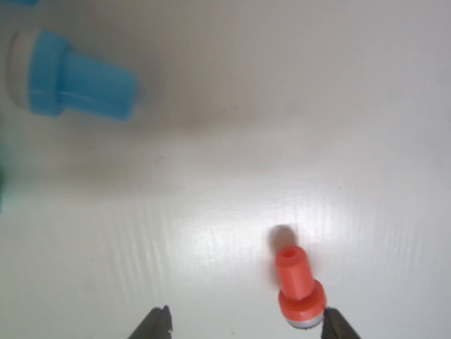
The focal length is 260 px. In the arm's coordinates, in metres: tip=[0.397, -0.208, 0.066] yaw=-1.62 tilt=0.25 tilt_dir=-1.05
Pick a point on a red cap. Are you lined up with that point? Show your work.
Red cap: pixel (302, 300)
Going straight down, the gripper lands at: (226, 242)
Offset right in the image ~ 0.038 m
Offset up in the image ~ -0.029 m
Image right, in the arm's axes = (cos(yaw), sin(yaw)) = (cos(-1.62), sin(-1.62)) = (-0.049, -0.999)
Image up, in the arm's axes = (-sin(yaw), cos(yaw)) = (0.999, -0.049)
Move = offset right * image right + offset up * image up = 0.038 * (-0.049, -0.999) + (-0.029) * (0.999, -0.049) = (-0.031, -0.037) m
Goal = tip + move = (0.397, -0.208) + (-0.031, -0.037) = (0.366, -0.245) m
Distance to move = sqrt((-0.031)**2 + (-0.037)**2) = 0.048 m
Lined up (within 0.02 m)? 0.048 >= 0.02, so no
